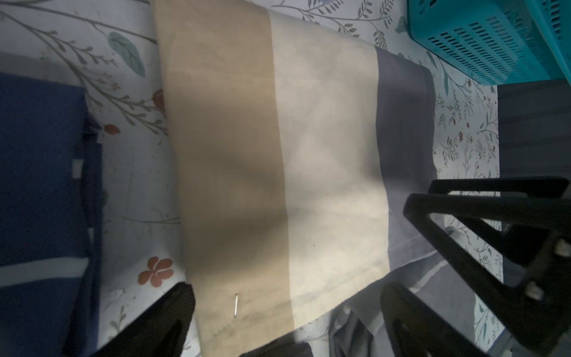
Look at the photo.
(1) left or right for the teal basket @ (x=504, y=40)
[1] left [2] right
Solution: 2
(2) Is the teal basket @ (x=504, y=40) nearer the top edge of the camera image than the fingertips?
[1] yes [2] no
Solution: 1
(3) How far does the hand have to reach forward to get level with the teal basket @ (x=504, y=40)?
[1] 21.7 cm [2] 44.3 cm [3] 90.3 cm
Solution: 1
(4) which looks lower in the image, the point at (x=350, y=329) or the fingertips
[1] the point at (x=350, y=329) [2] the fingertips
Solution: 1
